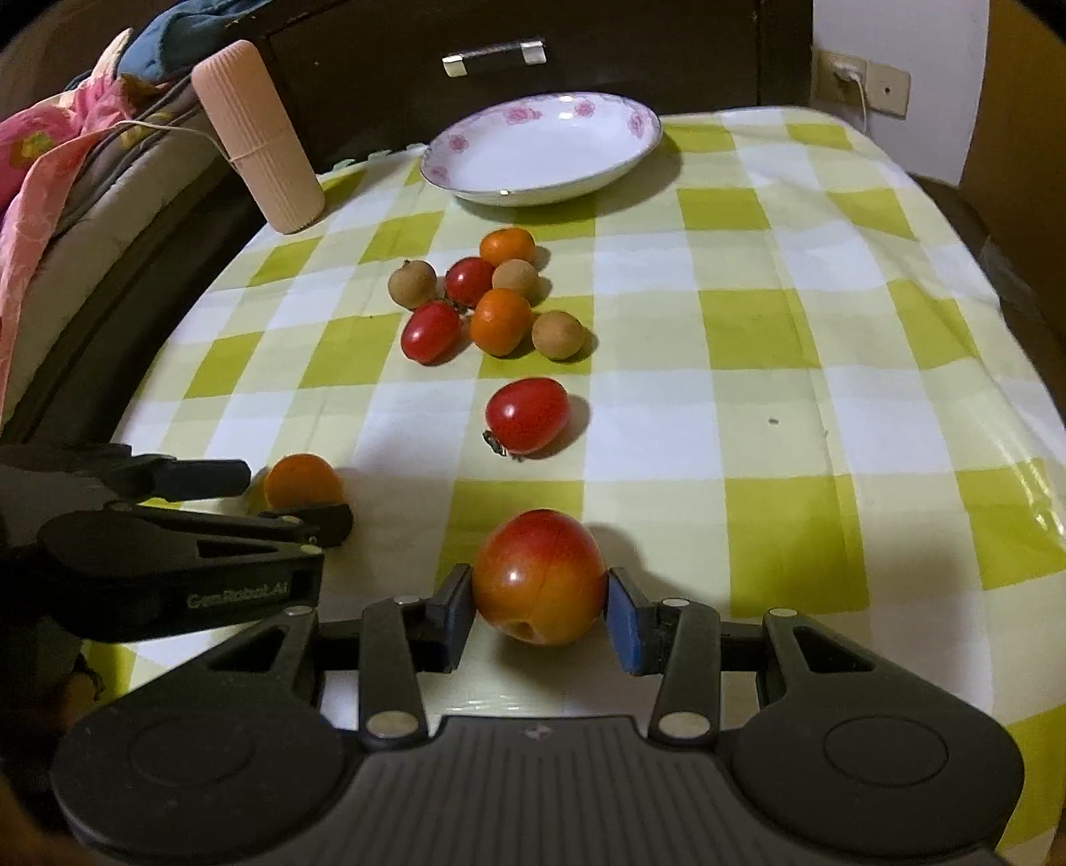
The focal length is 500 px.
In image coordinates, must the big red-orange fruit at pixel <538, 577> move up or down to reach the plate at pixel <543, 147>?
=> Up
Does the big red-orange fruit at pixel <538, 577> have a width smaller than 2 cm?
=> No
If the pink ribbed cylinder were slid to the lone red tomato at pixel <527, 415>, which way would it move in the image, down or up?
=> Down
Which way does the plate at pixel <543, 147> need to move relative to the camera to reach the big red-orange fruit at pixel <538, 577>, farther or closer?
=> Closer
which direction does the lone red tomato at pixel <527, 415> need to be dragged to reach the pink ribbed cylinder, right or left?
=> Left
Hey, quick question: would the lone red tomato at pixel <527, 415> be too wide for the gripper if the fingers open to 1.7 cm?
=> Yes
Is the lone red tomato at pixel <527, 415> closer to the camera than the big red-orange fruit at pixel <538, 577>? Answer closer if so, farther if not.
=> Farther
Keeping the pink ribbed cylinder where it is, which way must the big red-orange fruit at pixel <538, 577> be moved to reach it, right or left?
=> Left
